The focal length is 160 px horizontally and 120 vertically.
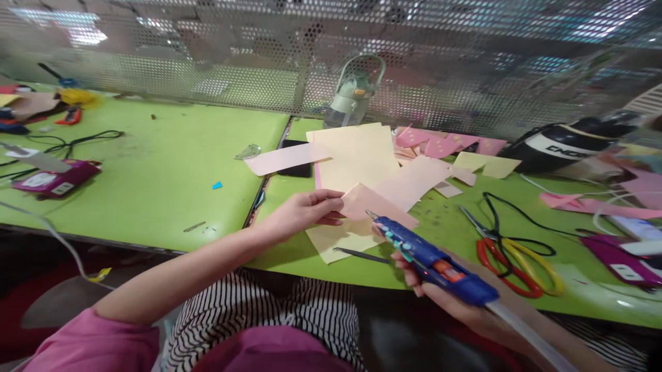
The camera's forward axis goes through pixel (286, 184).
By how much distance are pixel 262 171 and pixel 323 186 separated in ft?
0.466

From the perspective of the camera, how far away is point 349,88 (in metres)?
0.403

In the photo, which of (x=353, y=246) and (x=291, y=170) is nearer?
(x=353, y=246)

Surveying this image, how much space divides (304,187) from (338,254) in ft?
0.554

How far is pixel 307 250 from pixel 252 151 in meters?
0.320

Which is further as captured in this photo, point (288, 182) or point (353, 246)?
point (288, 182)

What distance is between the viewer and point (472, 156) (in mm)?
422

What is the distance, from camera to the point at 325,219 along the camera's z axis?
247 millimetres

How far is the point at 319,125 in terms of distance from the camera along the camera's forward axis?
533 millimetres

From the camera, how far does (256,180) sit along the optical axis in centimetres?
34.9

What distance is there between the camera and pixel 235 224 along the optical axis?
277mm

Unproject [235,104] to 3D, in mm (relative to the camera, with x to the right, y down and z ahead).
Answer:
(-175, -366, 566)

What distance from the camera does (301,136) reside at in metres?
0.485

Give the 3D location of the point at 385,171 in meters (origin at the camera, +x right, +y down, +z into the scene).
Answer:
(0.239, -0.044, 0.394)

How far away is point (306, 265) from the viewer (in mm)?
245

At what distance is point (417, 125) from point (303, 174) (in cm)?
51.2

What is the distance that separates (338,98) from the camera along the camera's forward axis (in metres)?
0.433

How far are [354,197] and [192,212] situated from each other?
271 mm

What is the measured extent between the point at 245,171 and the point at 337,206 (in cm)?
22.1

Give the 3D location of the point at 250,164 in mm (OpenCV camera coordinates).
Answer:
(-82, -63, 378)
